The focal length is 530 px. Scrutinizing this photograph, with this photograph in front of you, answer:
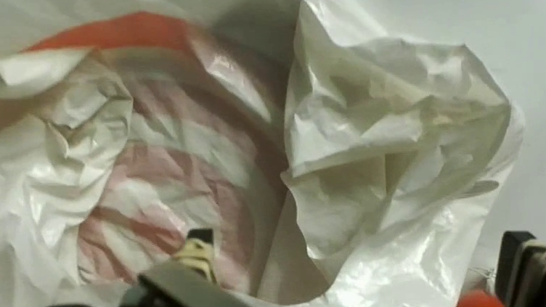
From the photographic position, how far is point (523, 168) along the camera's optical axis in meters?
0.332

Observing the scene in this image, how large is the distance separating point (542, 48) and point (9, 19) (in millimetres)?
291

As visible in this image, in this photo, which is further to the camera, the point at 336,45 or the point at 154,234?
the point at 154,234

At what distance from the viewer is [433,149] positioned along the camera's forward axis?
0.320 meters

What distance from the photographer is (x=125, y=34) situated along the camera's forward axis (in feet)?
0.997

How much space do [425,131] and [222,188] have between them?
133mm

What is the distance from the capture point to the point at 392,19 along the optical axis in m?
0.310

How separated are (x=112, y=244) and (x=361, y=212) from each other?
6.65 inches

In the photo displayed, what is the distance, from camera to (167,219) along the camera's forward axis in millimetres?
353

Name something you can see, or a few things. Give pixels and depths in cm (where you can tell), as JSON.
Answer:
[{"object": "white plastic bag", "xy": [400, 121], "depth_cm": 32.2}, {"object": "tan band", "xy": [196, 259]}]

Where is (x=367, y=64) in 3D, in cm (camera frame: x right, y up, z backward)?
(5.3, 5.0, -30.3)

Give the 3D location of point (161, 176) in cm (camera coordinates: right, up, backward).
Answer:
(-7.4, -1.5, -35.0)

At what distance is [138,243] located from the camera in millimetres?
358

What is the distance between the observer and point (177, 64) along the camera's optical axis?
0.319 metres

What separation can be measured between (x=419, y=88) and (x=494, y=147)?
0.054 m

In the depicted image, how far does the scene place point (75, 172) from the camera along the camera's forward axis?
33.3 cm

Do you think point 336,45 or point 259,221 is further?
point 259,221
